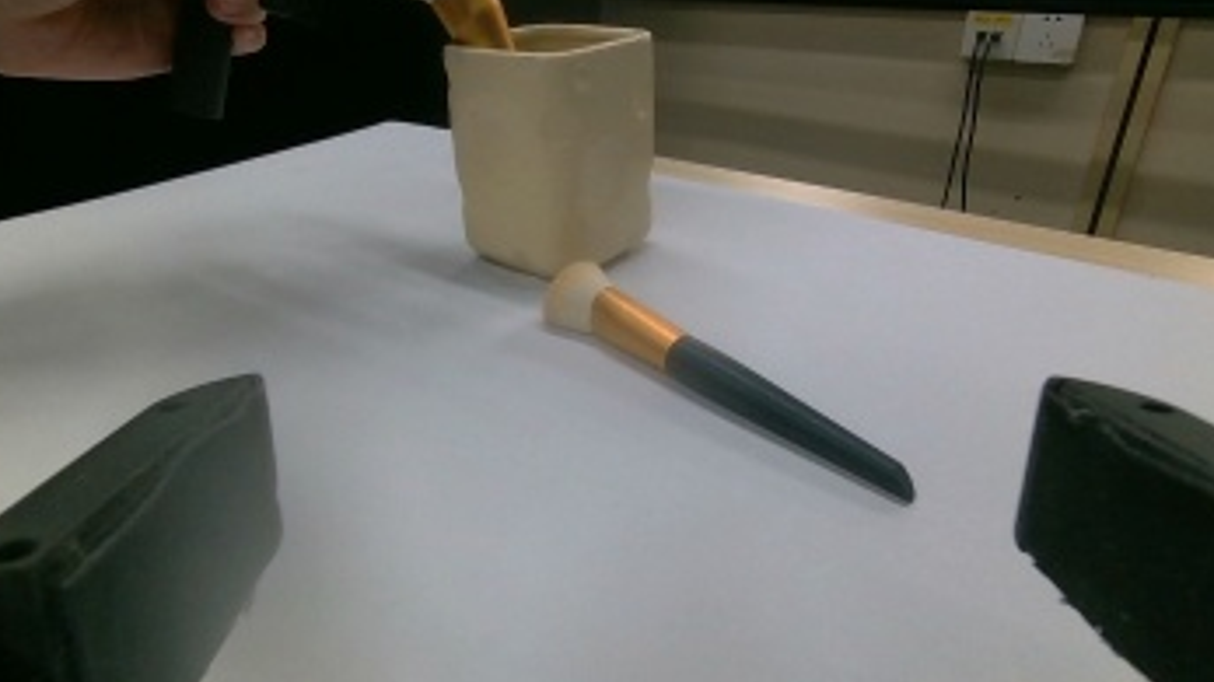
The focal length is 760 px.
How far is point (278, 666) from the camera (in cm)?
18.7
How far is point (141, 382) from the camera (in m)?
0.310
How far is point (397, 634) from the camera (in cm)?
19.4
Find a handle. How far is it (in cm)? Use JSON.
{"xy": [204, 36], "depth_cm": 34.8}
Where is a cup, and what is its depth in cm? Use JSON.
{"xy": [547, 96], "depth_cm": 32.6}
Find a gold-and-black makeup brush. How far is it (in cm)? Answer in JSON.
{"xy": [589, 306], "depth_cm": 31.8}
